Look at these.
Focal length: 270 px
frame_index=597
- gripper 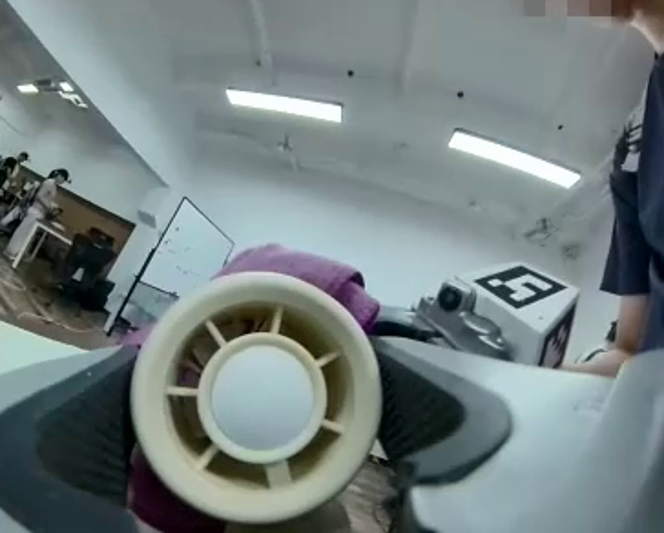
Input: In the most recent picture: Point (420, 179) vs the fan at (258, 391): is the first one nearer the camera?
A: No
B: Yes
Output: A: No
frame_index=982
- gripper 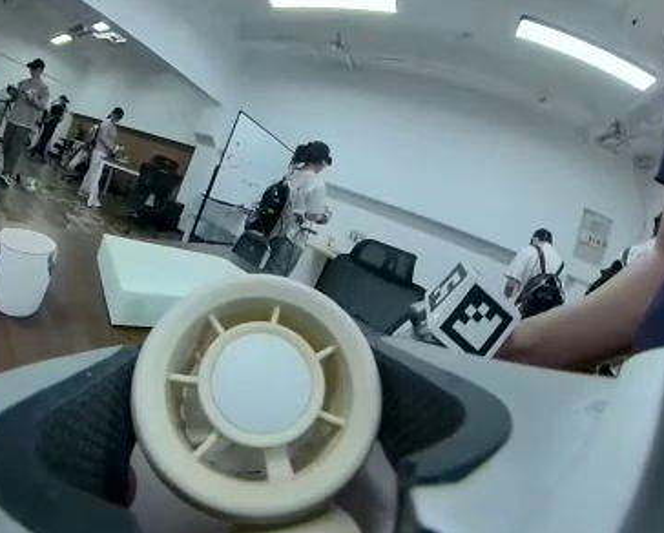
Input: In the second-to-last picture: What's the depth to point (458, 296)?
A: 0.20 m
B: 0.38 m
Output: A: 0.20 m
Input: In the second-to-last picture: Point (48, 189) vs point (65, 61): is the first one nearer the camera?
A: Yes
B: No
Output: B: No
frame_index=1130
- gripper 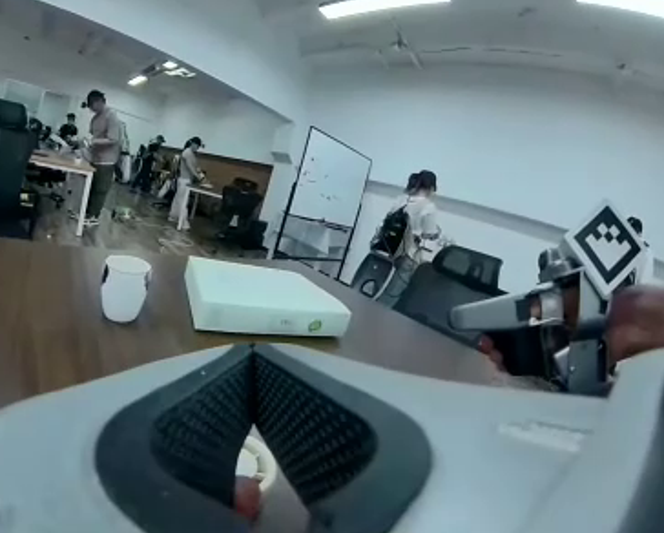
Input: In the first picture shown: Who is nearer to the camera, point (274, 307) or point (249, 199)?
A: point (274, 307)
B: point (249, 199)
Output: A: point (274, 307)
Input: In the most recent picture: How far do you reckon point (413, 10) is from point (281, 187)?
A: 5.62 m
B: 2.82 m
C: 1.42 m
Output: B: 2.82 m
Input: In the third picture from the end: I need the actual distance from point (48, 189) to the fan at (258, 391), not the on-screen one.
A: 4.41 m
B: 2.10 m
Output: A: 4.41 m
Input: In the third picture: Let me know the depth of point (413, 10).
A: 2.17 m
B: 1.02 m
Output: A: 2.17 m
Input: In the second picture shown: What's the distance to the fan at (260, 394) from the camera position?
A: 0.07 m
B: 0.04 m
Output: A: 0.07 m
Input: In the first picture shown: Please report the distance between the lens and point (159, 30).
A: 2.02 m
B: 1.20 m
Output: A: 2.02 m
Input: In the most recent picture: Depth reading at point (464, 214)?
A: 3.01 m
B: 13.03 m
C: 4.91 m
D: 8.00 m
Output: A: 3.01 m
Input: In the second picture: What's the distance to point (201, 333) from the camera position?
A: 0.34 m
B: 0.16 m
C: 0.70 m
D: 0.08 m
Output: D: 0.08 m
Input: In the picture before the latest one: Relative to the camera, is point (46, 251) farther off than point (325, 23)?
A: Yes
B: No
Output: B: No
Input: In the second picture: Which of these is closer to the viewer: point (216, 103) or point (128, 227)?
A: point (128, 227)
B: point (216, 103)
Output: A: point (128, 227)
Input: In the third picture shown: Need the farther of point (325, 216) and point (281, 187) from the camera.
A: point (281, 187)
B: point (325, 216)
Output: A: point (281, 187)
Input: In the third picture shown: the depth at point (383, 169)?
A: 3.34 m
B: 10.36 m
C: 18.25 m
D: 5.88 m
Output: A: 3.34 m
